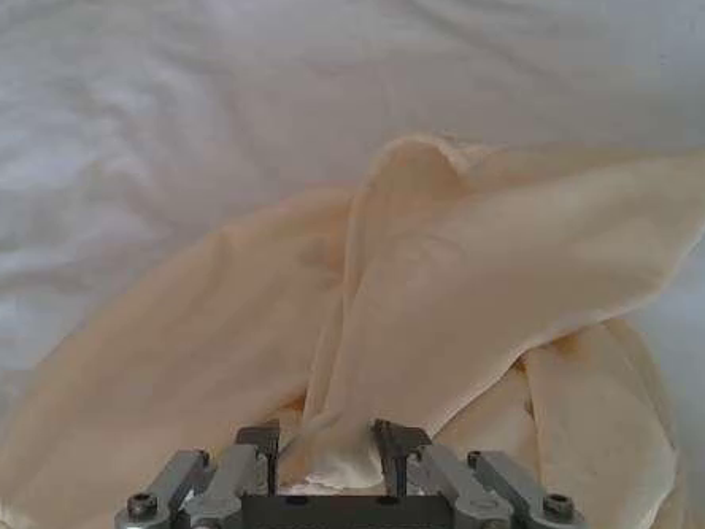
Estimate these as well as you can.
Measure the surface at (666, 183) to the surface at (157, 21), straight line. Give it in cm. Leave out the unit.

42

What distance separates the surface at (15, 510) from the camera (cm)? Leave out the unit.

25

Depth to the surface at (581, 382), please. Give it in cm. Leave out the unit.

26

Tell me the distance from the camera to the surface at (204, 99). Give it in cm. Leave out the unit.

49

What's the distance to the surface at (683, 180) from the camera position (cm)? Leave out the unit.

35

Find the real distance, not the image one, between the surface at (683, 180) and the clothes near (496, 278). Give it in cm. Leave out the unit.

13

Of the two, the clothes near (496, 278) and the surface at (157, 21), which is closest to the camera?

clothes near (496, 278)

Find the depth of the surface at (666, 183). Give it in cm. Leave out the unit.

34

